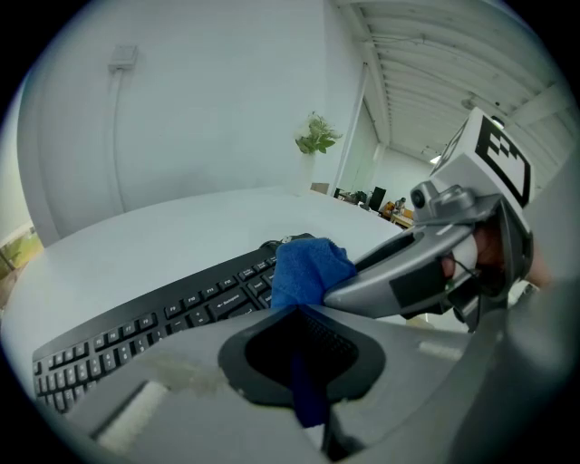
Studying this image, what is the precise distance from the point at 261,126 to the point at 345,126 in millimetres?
1182

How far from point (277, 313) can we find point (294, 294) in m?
0.023

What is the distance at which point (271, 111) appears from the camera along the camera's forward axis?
561 mm

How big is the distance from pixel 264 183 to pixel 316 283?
31.06 inches

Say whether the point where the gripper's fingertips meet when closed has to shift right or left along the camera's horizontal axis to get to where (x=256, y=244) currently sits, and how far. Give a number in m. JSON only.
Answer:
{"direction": "left", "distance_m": 0.073}

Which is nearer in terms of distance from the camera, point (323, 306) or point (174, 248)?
point (323, 306)

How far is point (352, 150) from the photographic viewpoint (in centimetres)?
212.5

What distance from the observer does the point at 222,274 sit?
0.443 feet

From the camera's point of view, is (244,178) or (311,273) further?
(244,178)

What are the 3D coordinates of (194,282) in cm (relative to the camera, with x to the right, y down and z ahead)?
(-10.2, 4.9, 11.7)

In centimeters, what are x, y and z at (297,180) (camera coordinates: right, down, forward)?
(1.5, -21.9, 53.0)

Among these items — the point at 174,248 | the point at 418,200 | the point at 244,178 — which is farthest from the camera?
the point at 244,178

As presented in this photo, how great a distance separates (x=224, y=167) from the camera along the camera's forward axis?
543 mm

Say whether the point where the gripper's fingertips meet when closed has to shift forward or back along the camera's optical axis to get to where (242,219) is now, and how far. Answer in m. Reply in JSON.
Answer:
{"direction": "forward", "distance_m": 0.185}

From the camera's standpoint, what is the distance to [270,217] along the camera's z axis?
32.9 centimetres

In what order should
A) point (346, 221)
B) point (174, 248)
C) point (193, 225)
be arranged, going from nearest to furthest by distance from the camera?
point (174, 248)
point (193, 225)
point (346, 221)

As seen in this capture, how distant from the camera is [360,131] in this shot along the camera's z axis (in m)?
2.053

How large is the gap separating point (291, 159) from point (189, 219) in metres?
0.787

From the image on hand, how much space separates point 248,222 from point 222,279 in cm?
17.8

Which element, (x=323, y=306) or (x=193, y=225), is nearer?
(x=323, y=306)

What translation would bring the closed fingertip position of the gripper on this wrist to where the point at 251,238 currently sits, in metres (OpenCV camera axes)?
(-0.084, -0.046, 0.128)

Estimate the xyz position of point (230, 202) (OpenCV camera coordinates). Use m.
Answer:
(-0.189, -0.096, 0.379)

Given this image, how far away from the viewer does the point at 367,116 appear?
2.050 m

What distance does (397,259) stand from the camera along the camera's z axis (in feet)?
0.218

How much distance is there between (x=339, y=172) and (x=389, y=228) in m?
1.364

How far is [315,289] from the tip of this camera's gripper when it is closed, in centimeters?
3.3

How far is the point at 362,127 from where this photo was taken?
203.6 cm
